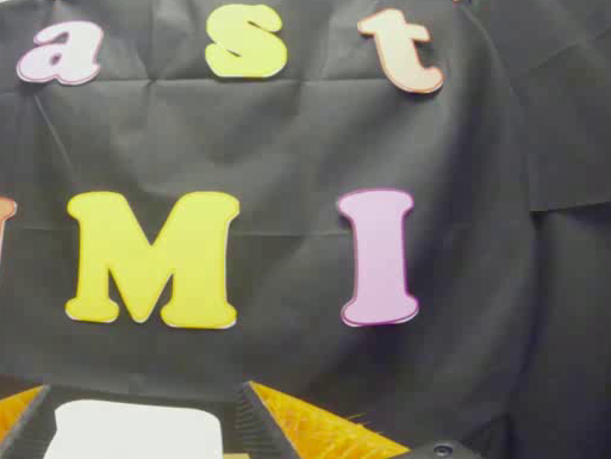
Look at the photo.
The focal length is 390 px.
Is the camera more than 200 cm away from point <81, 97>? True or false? False
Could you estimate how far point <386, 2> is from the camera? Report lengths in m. 0.868
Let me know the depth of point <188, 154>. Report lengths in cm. 74.5
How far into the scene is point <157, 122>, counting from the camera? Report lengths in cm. 74.2
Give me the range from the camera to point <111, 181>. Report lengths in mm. 698
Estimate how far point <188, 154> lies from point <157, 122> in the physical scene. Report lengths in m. 0.111
